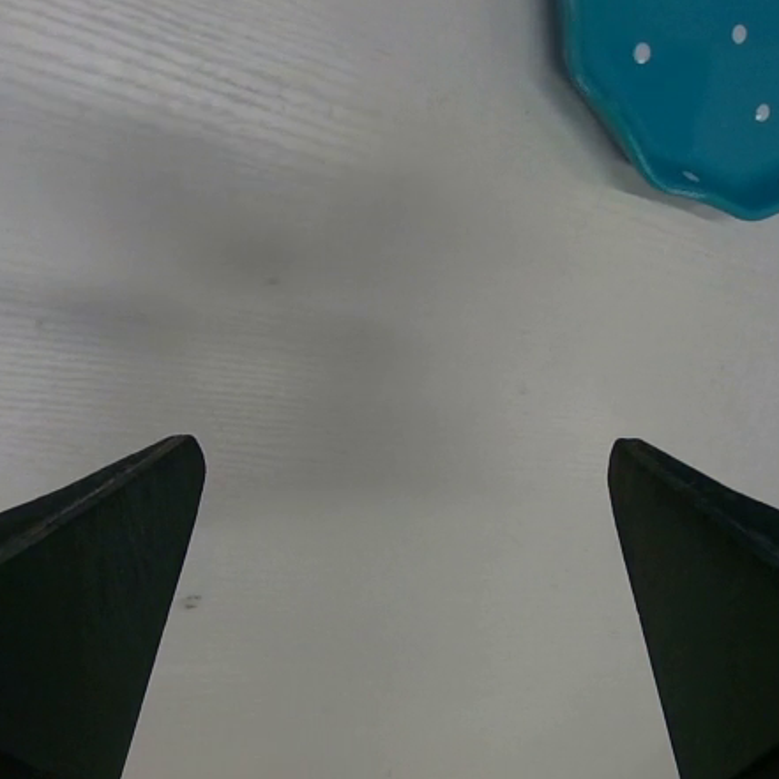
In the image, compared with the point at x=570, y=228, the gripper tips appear lower.
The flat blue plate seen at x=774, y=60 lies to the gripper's right.
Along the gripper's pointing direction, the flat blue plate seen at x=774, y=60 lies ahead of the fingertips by 18.5 cm.
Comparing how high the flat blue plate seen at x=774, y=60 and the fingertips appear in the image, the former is higher.
